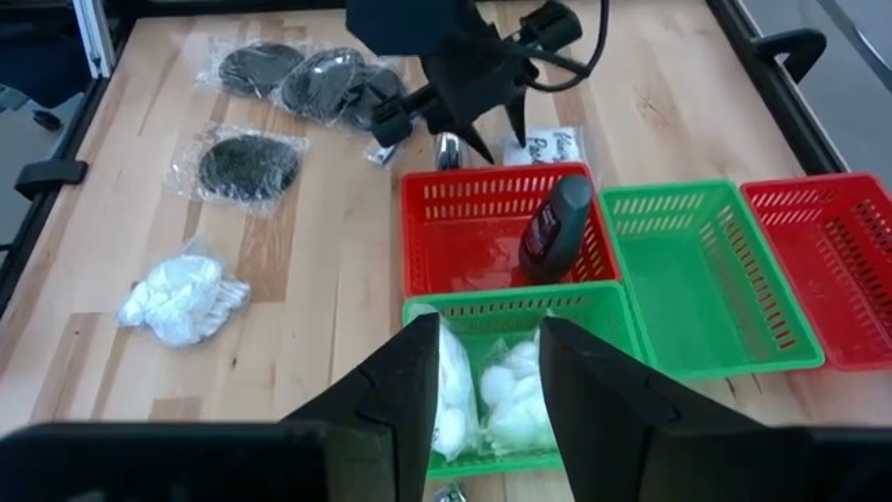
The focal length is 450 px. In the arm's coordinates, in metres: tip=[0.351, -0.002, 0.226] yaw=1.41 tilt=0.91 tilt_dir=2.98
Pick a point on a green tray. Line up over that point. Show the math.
Green tray: at (496, 314)
Spot straight below the gripper: (467, 440)
Gap right in the image ≈ 0.024 m
Gap up in the image ≈ 0.093 m
Image right, in the arm's axes = (cos(yaw), sin(yaw)) = (cos(1.41), sin(1.41)) = (0.160, 0.987)
Image up, in the arm's axes = (-sin(yaw), cos(yaw)) = (-0.987, 0.160)
Move = gap right * image right + gap up * image up = 0.024 * (0.160, 0.987) + 0.093 * (-0.987, 0.160) = (-0.088, 0.039) m
New position = tip + move = (0.351, -0.002) + (-0.088, 0.039) = (0.263, 0.037) m
Length of the move = sqrt((-0.088)^2 + 0.039^2) = 0.096 m
Already lined up (within 0.02 m)? 0.096 >= 0.02, so no
